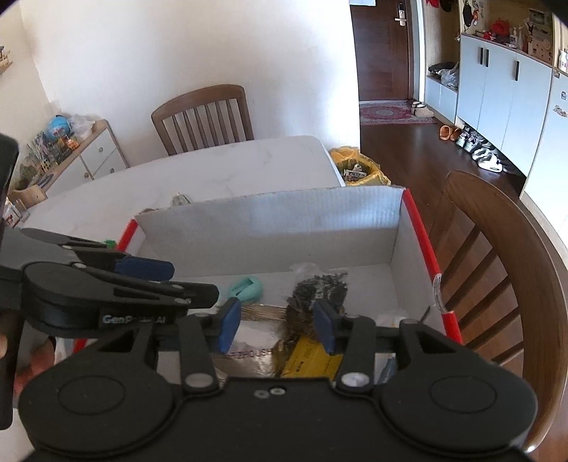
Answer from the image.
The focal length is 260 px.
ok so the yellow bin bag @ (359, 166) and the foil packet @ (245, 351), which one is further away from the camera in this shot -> The yellow bin bag.
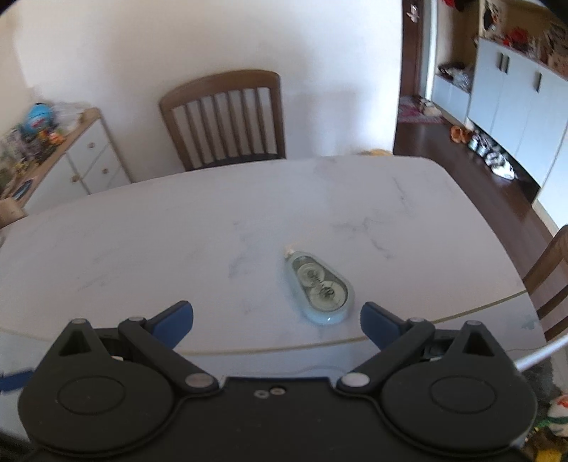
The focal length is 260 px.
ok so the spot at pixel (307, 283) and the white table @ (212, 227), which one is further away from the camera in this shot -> The white table @ (212, 227).
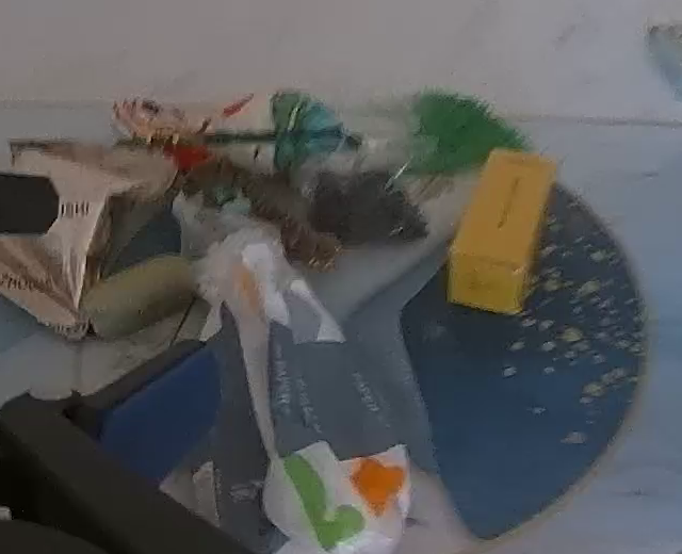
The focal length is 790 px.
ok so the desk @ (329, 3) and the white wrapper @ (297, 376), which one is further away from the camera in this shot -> The desk.
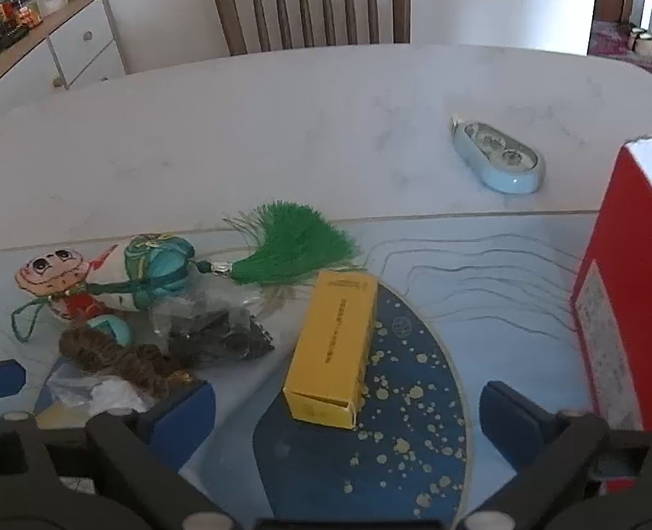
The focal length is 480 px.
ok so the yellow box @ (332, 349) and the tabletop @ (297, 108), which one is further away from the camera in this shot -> The tabletop.
